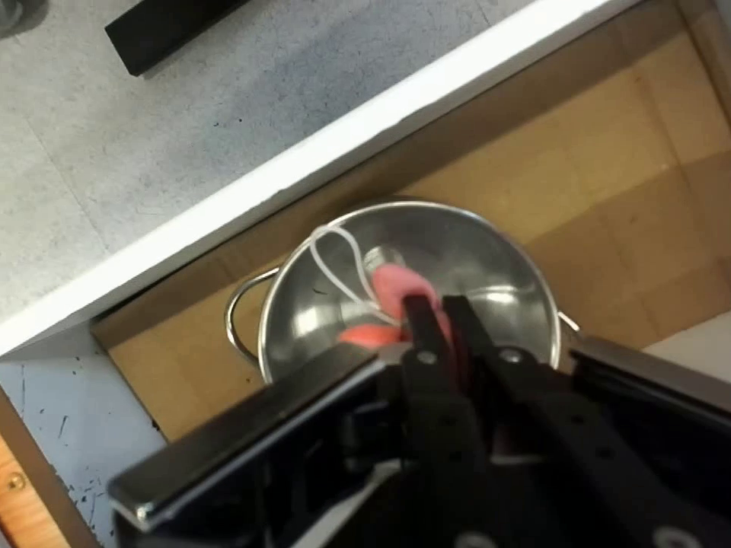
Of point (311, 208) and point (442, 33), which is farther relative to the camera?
point (442, 33)

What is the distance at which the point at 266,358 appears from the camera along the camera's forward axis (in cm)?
23.4

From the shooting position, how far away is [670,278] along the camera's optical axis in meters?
0.273

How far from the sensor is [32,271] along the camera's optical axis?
827mm

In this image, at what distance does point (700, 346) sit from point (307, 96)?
0.589m

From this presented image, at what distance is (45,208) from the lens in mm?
808

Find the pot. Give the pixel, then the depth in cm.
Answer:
(496, 263), 22.9 cm

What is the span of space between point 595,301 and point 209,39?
2.121 feet

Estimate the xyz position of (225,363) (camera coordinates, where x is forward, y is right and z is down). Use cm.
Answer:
(29.3, -7.4, 4.7)

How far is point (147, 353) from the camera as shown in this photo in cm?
29.5

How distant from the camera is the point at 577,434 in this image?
0.299 ft

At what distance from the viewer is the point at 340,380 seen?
115 millimetres

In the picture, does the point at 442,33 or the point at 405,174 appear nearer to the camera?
the point at 405,174

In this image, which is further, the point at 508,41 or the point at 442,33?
the point at 442,33

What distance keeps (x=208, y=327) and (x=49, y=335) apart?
0.073m

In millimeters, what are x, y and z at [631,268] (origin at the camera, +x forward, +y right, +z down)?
(273, 128, -3)

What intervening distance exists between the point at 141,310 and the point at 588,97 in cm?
24.1

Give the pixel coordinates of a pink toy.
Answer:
(406, 285)

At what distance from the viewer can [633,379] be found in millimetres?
115
